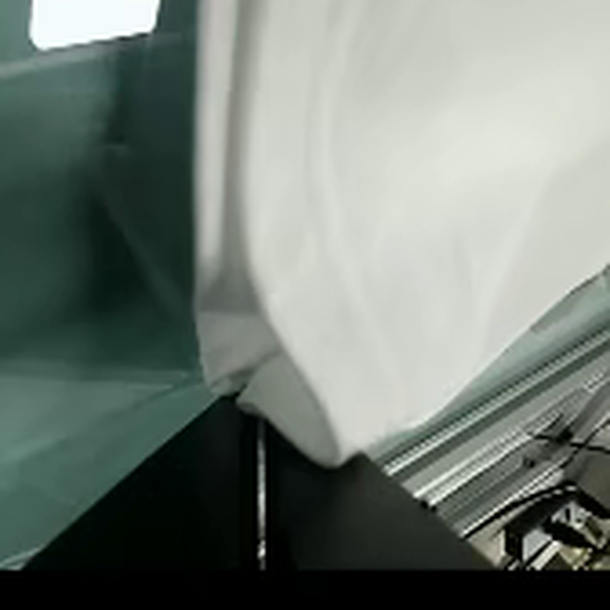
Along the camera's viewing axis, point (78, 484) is 168 millimetres out.
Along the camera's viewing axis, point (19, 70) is 92 millimetres out.
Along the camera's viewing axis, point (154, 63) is 102 millimetres out.
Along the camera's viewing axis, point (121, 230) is 121 millimetres out.
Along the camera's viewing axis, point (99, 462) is 167 millimetres out.
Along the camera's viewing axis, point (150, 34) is 99 millimetres out.
